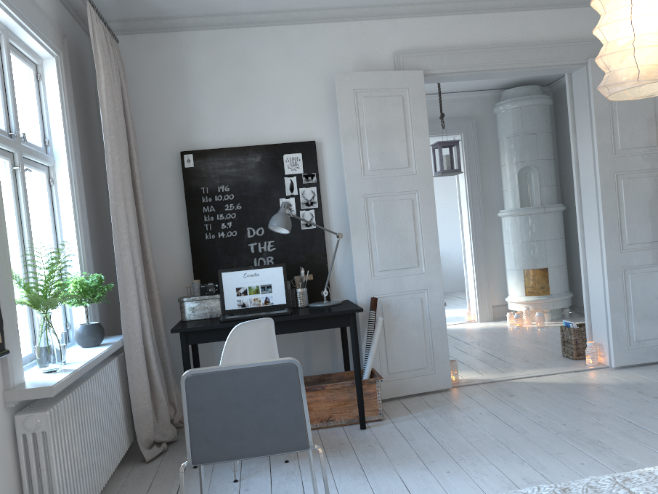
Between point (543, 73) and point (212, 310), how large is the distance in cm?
310

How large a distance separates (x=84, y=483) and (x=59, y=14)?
2.65 m

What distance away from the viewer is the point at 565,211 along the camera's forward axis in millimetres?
7983

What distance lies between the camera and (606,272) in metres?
4.84

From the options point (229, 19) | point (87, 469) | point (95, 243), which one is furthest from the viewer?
point (229, 19)

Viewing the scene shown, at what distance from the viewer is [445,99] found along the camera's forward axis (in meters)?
7.86

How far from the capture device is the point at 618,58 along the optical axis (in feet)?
7.00

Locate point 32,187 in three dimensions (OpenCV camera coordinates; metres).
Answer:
(-1.54, -0.31, 3.37)

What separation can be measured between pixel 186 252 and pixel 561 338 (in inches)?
128

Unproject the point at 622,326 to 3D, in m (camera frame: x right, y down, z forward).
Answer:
(2.23, 0.60, 4.85)

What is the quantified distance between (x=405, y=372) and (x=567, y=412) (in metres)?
1.16

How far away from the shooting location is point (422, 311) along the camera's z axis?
4670 millimetres

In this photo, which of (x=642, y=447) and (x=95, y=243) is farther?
(x=95, y=243)

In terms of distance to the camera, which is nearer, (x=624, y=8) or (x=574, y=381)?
(x=624, y=8)

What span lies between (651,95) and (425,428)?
2.33 metres

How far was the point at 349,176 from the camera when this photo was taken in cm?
453

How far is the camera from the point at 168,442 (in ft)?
13.5

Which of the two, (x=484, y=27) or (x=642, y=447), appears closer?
(x=642, y=447)

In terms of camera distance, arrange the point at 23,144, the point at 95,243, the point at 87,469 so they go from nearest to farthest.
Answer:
1. the point at 87,469
2. the point at 23,144
3. the point at 95,243

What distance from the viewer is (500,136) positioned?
7.67 meters

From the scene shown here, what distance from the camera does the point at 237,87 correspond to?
4616 mm

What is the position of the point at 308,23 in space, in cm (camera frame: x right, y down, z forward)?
(-15, -160, 467)

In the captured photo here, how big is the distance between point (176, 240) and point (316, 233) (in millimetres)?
993
